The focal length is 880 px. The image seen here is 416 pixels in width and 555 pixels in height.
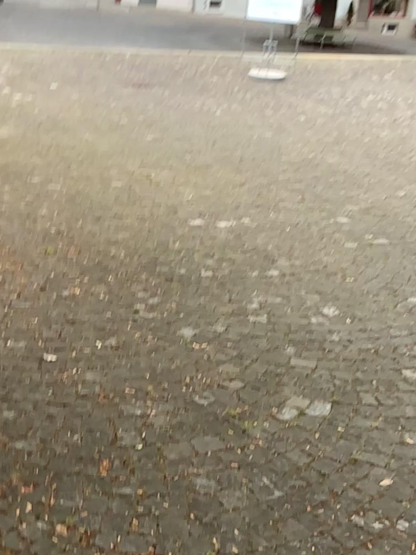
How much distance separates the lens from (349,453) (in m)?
3.24

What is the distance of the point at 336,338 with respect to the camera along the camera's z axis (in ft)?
14.0

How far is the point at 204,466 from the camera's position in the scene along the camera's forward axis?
10.2 ft

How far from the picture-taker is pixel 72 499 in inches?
112

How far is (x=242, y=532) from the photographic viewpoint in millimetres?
2760

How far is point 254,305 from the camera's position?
4.59m

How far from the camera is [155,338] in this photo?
161 inches

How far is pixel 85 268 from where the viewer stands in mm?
4949

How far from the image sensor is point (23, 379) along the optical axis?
11.9ft
